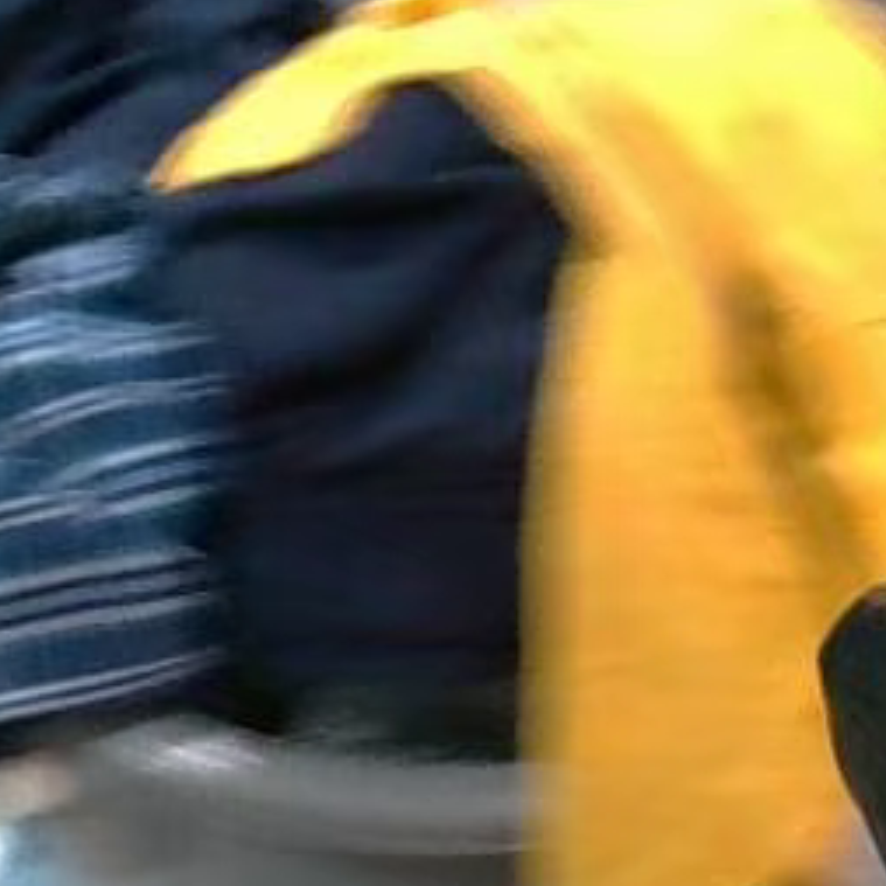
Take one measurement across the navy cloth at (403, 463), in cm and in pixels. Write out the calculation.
Real span ≈ 12.3 cm
Edge pixels: (339, 149), (450, 691)
Span in the image = √((450 − 339)² + (691 − 149)²) = 553 px
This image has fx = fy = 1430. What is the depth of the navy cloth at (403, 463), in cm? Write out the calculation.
Distance from the camera = focal length × real span / span in the image = 1430 × 12.3 / 553 = 31.8 cm
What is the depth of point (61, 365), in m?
0.313
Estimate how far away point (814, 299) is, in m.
0.314
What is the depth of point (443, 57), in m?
0.344
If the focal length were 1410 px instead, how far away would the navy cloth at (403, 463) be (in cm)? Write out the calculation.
Distance from the camera = focal length × real span / span in the image = 1410 × 12.3 / 553 = 31.4 cm
